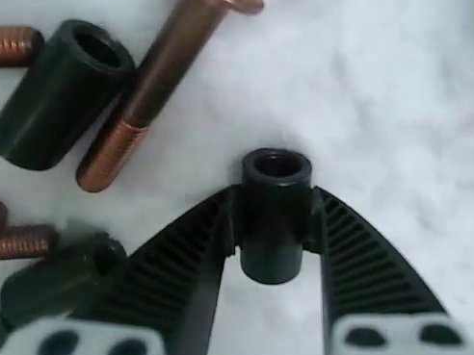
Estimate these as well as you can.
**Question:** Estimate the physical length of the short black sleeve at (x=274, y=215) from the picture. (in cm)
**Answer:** Around 4.1 cm long.

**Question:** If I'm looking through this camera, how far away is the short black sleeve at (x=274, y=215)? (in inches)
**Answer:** Roughly 4.6 in from the viewpoint.

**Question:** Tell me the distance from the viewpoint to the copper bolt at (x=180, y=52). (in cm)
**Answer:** It's roughly 10.2 cm from the lens.

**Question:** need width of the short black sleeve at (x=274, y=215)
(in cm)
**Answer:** 1.9 cm, roughly.

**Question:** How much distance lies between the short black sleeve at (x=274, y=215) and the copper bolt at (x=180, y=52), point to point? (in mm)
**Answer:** Straight line: 49 mm.

